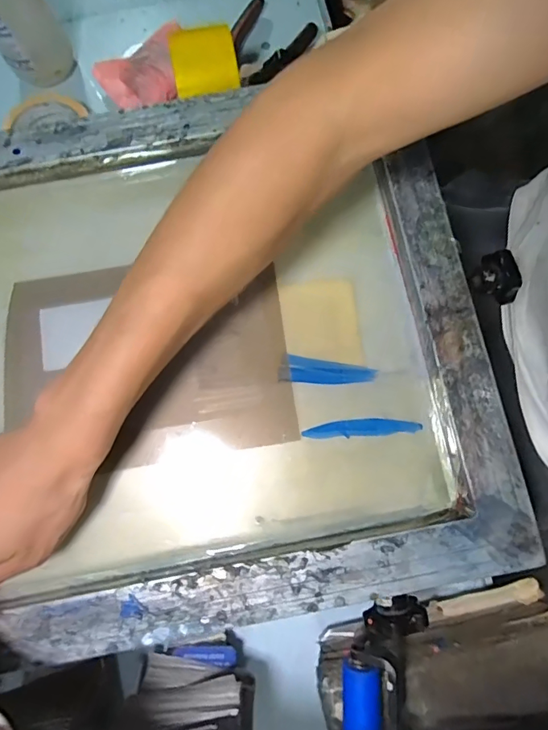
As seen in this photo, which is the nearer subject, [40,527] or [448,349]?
[40,527]

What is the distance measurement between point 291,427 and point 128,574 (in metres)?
0.158

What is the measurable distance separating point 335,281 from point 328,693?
323mm

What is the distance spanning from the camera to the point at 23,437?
28.5cm

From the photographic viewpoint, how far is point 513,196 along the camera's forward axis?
1.541 ft

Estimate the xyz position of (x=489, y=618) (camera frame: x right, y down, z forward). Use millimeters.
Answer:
(183, 211, 397)

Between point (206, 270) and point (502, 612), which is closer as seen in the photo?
point (206, 270)

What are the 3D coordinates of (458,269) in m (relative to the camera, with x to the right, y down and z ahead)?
(0.140, -0.074, 0.332)

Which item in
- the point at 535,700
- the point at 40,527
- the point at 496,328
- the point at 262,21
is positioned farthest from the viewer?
the point at 262,21

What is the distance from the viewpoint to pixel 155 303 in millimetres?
255

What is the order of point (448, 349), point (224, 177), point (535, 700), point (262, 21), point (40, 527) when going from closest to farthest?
point (224, 177) → point (40, 527) → point (448, 349) → point (535, 700) → point (262, 21)

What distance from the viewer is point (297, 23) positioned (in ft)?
1.670

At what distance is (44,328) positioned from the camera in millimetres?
361

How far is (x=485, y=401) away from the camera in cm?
32.3

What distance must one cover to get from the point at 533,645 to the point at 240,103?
19.40 inches

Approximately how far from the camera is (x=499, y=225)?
46.1cm

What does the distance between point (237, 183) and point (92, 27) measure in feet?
1.530

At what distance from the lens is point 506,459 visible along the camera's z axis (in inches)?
12.45

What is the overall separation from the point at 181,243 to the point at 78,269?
0.165 m

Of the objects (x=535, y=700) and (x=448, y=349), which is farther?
(x=535, y=700)

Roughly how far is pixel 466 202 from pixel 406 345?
0.237m

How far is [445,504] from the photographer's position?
1.110 feet

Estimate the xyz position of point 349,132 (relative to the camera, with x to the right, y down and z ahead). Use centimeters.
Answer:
(3.9, -11.9, 21.7)
